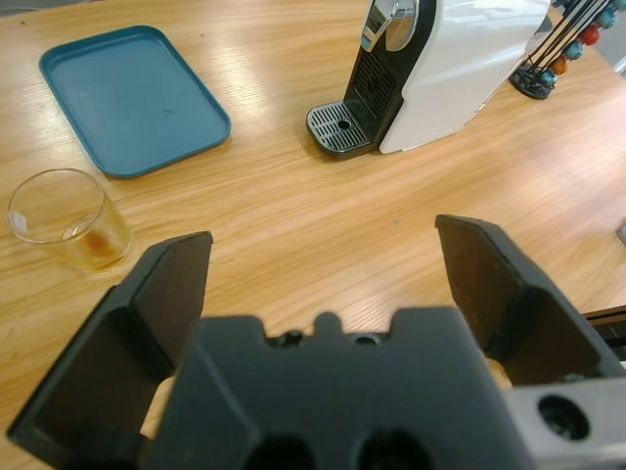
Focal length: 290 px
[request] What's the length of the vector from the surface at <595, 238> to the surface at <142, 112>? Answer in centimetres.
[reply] ~72.5 centimetres
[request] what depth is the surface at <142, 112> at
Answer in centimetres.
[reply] ~38.1 centimetres
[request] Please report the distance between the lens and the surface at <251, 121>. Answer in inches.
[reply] ~16.4 inches
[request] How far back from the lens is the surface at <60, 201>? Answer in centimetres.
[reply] ~28.6 centimetres
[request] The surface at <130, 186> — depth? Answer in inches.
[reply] ~13.5 inches
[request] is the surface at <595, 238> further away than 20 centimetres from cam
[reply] Yes
